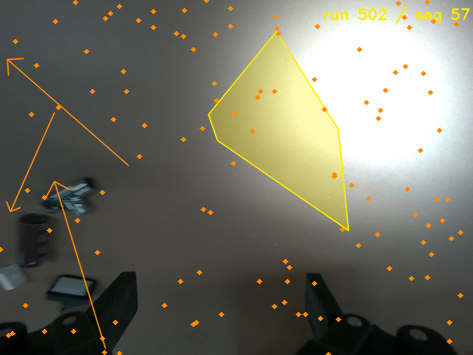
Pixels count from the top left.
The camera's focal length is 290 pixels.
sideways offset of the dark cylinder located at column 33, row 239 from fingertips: 0.237 m to the left.
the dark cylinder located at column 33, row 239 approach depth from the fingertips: 0.176 m.
